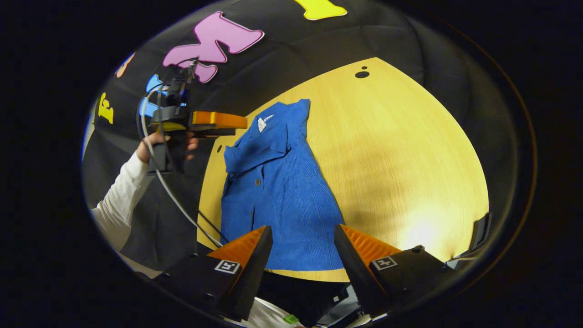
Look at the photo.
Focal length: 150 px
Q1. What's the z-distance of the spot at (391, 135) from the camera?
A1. 9.9in

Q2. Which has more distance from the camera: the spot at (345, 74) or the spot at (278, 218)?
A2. the spot at (345, 74)

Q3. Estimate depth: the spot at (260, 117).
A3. 24.1in

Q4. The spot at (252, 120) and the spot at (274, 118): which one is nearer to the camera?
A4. the spot at (274, 118)

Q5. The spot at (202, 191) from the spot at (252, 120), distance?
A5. 23.2in

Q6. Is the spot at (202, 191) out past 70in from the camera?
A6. no

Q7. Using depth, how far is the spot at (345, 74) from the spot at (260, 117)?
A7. 16.7in

